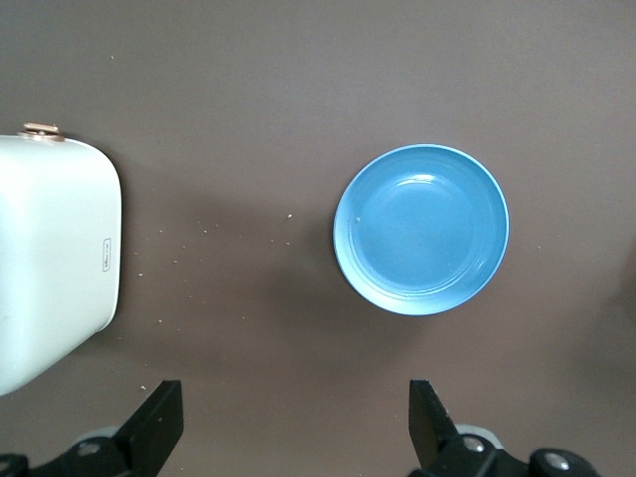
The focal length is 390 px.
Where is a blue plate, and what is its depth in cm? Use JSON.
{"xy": [420, 228], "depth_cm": 45.2}
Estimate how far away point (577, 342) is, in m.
0.492
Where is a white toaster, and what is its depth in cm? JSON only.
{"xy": [61, 191], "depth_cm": 33.9}
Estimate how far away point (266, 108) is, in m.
0.428
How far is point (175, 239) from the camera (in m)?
0.462
